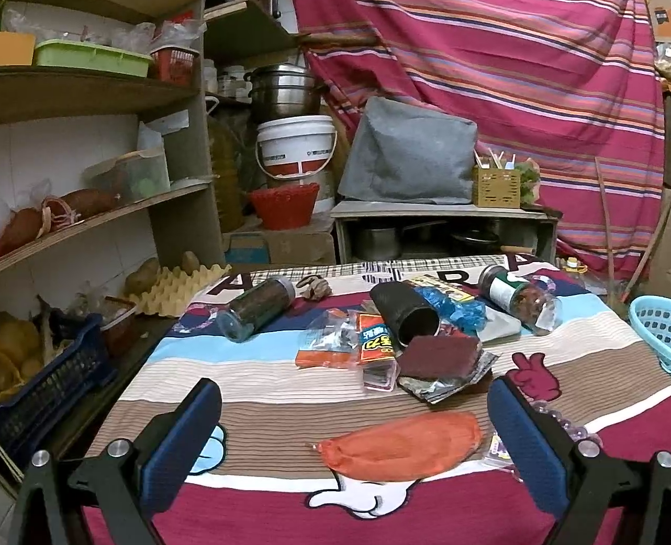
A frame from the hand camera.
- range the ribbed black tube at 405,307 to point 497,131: 46.6 inches.
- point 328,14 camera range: 42.9 inches.
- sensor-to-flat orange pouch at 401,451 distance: 9.3 inches.
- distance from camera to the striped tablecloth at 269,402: 12.7 inches.
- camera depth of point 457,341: 12.6 inches.
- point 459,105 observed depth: 45.1 inches.
